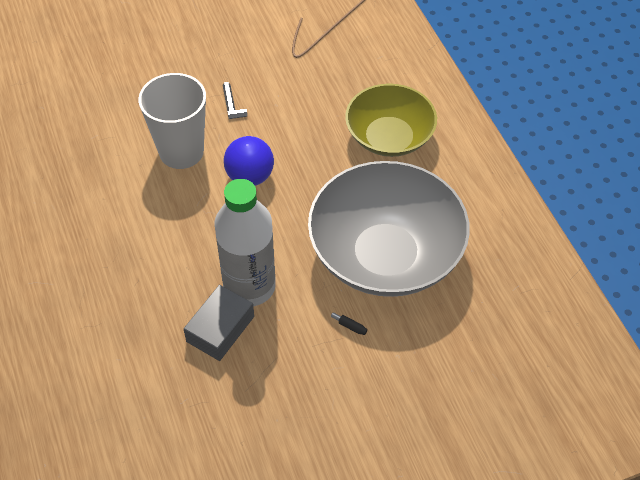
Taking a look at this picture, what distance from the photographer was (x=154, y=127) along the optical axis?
108.5 cm

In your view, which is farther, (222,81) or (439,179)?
(222,81)

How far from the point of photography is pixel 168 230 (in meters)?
1.100

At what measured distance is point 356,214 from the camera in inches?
43.35

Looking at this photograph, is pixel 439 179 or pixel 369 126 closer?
pixel 439 179

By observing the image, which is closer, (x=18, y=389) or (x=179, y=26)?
(x=18, y=389)

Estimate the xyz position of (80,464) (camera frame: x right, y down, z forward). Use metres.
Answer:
(-0.227, 0.213, 0.944)

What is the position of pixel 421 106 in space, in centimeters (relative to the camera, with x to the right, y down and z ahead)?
(12.0, -15.8, 117.5)

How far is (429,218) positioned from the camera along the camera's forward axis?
109.3 cm

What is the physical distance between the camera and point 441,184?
107.6 cm

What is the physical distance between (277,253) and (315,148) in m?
0.154

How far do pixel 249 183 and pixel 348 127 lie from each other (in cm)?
24.3

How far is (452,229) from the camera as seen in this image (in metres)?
1.069

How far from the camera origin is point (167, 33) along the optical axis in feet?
4.188

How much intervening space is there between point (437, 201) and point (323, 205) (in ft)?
0.411

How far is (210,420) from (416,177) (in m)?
0.346

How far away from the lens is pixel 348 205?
3.601 feet
